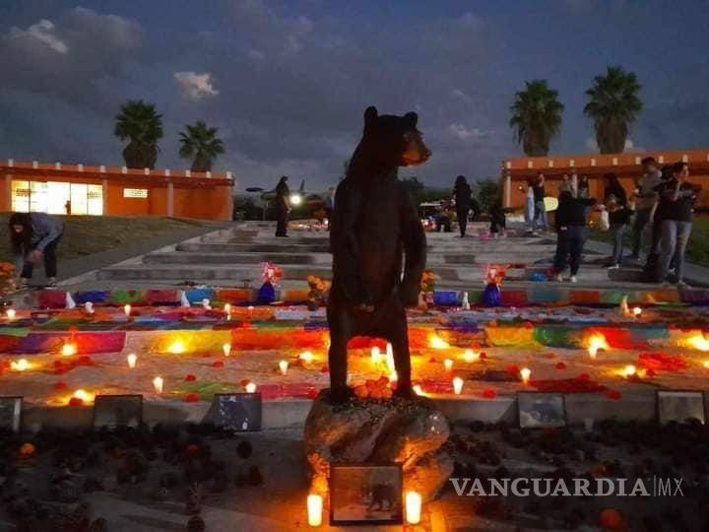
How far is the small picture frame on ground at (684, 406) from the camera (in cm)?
453.9
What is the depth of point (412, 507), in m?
3.326
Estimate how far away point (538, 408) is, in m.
4.547
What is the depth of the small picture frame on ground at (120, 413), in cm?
446.1
